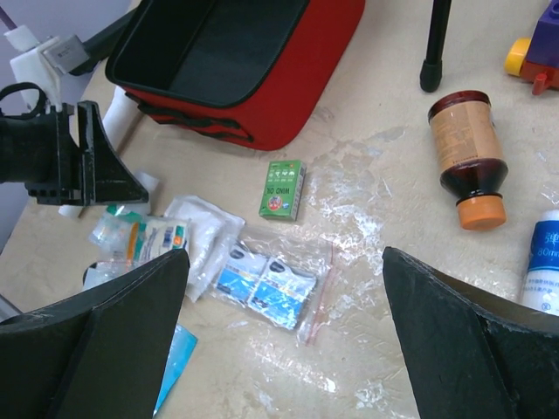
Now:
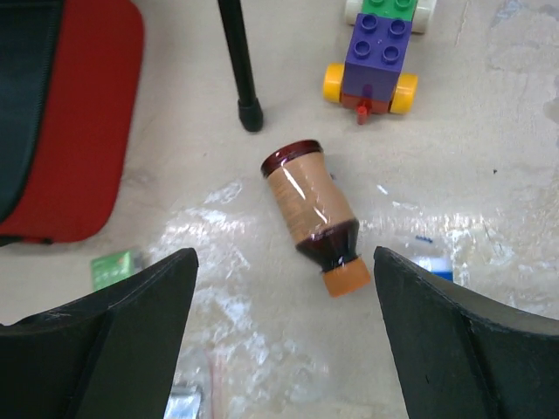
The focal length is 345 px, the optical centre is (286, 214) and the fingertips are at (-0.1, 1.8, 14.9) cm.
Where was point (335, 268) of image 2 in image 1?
[473, 197]
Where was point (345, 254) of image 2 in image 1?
[486, 189]
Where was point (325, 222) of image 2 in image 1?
[475, 155]
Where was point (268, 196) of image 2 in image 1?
[425, 143]
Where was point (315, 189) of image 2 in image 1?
[474, 129]
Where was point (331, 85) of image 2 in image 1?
[515, 57]
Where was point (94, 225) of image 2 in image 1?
[282, 140]
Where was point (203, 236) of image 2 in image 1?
[359, 165]
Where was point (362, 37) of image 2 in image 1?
out of view
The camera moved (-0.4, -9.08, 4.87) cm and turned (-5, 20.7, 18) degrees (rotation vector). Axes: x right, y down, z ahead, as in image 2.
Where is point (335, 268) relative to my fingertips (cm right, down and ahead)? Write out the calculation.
Same point in image 1: (473, 197)
Lens distortion: small
With the camera's turn undone = (473, 197) rotated by (5, -20.7, -18) degrees = (319, 137)
Disparity in y = 137 - 268 = -131 px
Pixels from centre = 137 - 214 = -77 px
Depth = (focal length * move down - pixels from centre * move ahead) / disparity = (345 * (-9.08) - (-77) * 4.87) / (-131) = (-3132.6 - (-374.99)) / (-131) = -2757.61 / (-131) = 21.1 cm
Right of the camera = (x - centre x) * depth / focal length = (335 - 286) * 21.1 / 345 = 3.0 cm
Down from the camera = (y - centre y) * depth / focal length = (268 - 214) * 21.1 / 345 = 3.3 cm
Offset = (right, down, depth) - fingertips = (3.0, 3.3, 21.1) - (-0.1, 1.8, 14.9) = (3.1, 1.5, 6.2) cm
Is that point where the fingertips would close? no
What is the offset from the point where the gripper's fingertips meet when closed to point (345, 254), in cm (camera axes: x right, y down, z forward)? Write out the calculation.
Same point in image 1: (486, 189)
Lens distortion: small
With the camera's turn undone = (486, 189) rotated by (5, -20.7, -18) degrees = (327, 127)
Disparity in y = 127 - 254 = -127 px
Pixels from centre = 127 - 214 = -87 px
Depth = (focal length * move down - pixels from centre * move ahead) / disparity = (345 * (-9.08) - (-87) * 4.87) / (-127) = (-3132.6 - (-423.69)) / (-127) = -2708.91 / (-127) = 21.3 cm
Right of the camera = (x - centre x) * depth / focal length = (345 - 286) * 21.3 / 345 = 3.6 cm
Down from the camera = (y - centre y) * depth / focal length = (254 - 214) * 21.3 / 345 = 2.5 cm
Offset = (right, down, depth) - fingertips = (3.6, 2.5, 21.3) - (-0.1, 1.8, 14.9) = (3.7, 0.7, 6.4) cm
Is that point where the fingertips would close? no
